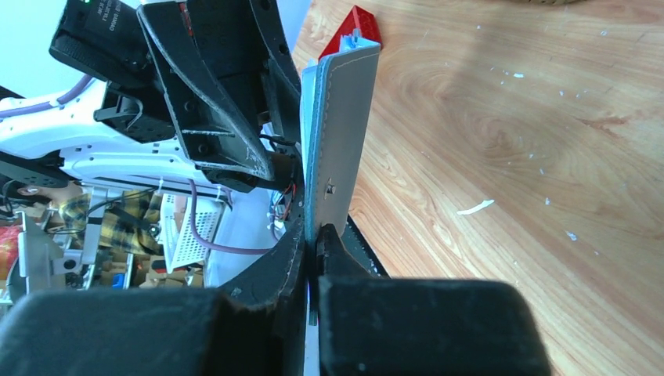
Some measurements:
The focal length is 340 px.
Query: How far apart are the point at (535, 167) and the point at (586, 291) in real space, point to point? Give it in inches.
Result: approx. 3.3 in
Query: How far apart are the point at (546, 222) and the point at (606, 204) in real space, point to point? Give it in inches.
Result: approx. 1.4 in
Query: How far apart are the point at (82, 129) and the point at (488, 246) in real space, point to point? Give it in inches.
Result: approx. 16.8 in
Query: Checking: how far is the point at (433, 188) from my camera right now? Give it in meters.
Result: approx. 0.309 m
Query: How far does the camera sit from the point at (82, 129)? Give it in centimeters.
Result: approx. 37.1 cm
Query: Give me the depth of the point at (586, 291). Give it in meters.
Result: approx. 0.194 m
